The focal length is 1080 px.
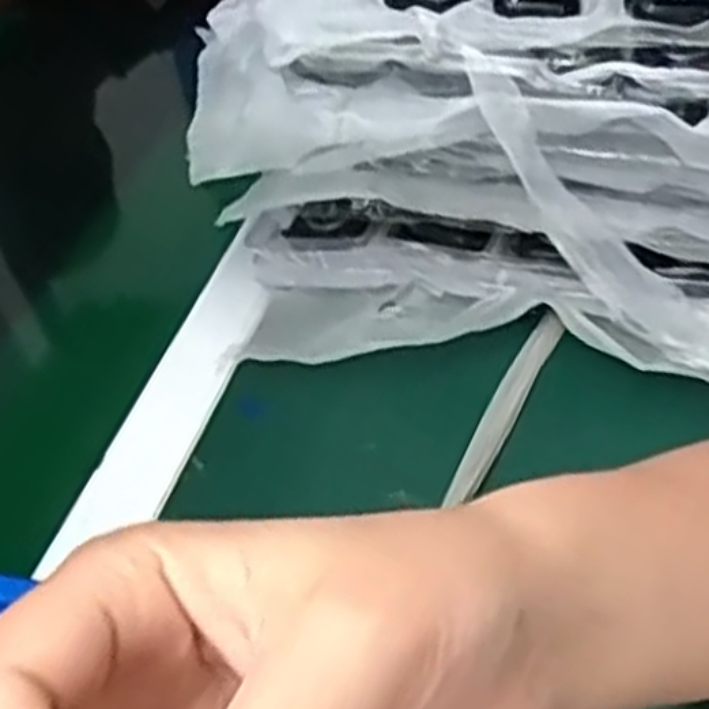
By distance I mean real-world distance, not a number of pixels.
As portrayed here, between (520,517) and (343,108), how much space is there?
0.938 ft

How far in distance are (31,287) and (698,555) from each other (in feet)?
2.982

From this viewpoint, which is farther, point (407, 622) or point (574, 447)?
point (574, 447)

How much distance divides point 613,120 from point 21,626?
34.4cm

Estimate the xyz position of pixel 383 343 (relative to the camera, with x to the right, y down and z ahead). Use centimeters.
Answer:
(1.4, -0.5, 51.2)

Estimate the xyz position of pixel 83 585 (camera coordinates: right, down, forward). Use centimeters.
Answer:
(-4.2, 3.6, 17.5)

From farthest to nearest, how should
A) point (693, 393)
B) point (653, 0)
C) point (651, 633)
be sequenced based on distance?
point (693, 393) → point (653, 0) → point (651, 633)

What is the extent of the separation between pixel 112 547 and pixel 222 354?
36.8 cm

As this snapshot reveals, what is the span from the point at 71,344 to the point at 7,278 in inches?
3.65

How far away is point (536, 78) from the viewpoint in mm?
439

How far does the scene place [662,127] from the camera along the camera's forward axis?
424mm

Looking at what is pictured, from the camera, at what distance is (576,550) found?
230mm

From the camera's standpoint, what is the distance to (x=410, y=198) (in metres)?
0.513

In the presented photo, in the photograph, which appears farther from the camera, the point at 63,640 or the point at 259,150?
the point at 259,150

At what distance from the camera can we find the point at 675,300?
46.9cm

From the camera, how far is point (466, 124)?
1.468 feet

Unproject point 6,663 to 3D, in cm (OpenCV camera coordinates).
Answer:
(-4.8, 4.3, 15.5)

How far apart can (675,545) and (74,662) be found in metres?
0.153

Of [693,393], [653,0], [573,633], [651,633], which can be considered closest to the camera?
[573,633]

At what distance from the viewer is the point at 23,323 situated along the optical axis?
1.094m

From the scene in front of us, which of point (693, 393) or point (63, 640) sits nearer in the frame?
point (63, 640)

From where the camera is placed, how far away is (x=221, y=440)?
528 millimetres

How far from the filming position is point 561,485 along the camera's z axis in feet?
0.830
